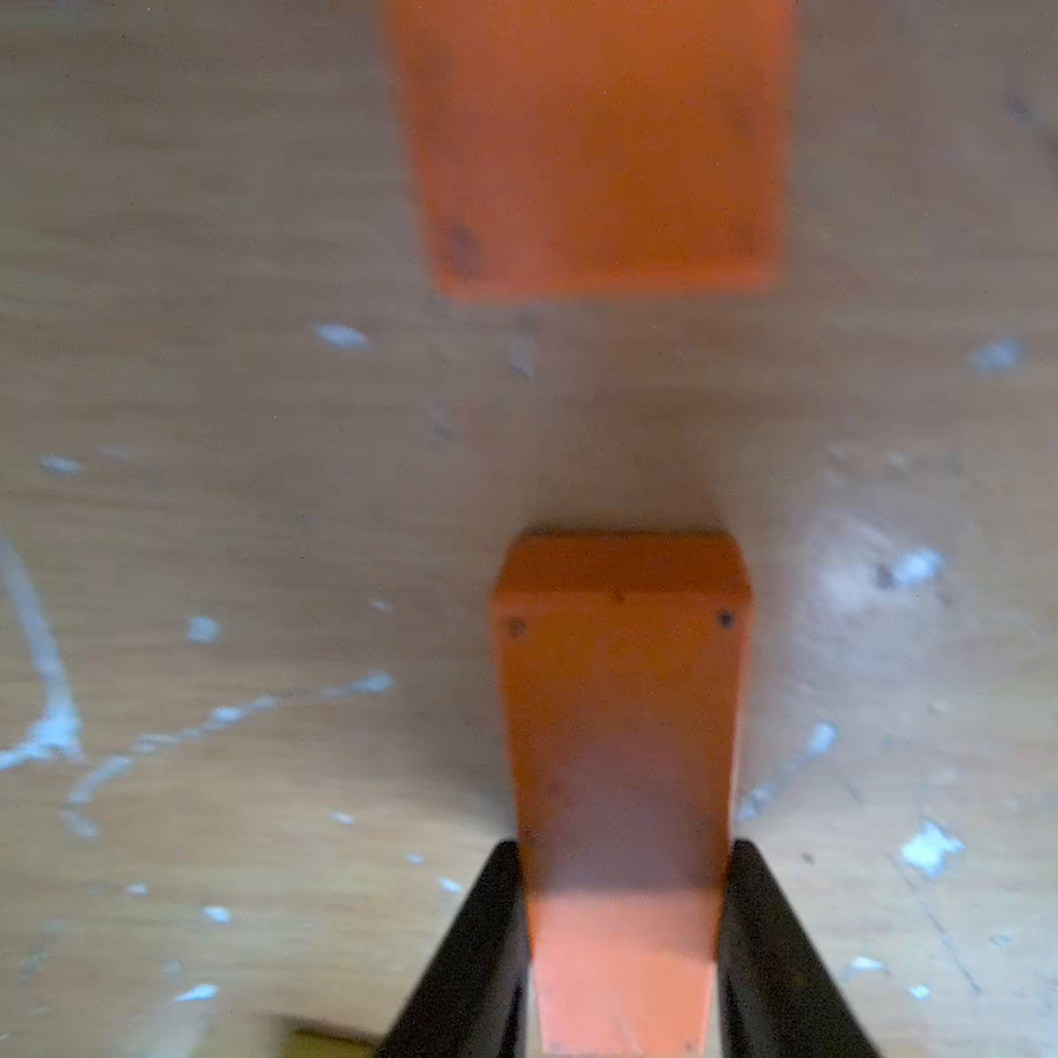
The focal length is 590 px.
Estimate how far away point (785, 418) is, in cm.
6.7
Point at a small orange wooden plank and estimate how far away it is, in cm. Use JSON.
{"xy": [621, 619], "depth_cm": 6.6}
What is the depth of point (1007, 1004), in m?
0.120
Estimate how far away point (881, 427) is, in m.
0.067
